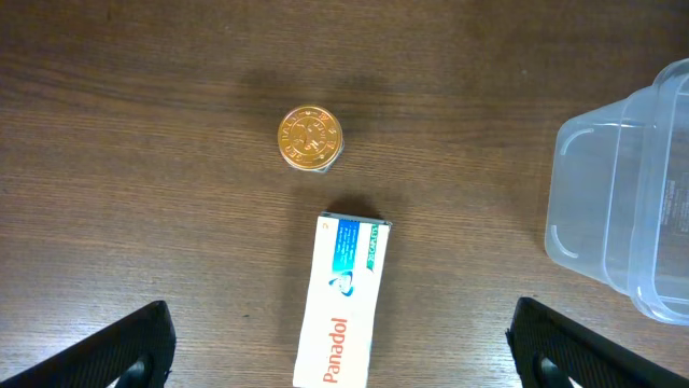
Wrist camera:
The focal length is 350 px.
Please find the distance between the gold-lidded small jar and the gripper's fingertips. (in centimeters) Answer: 14.0 centimeters
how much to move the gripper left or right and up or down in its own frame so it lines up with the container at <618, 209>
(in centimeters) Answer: right 16.3 centimeters, then down 2.6 centimeters
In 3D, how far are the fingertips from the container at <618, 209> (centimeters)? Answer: 19.9 centimeters
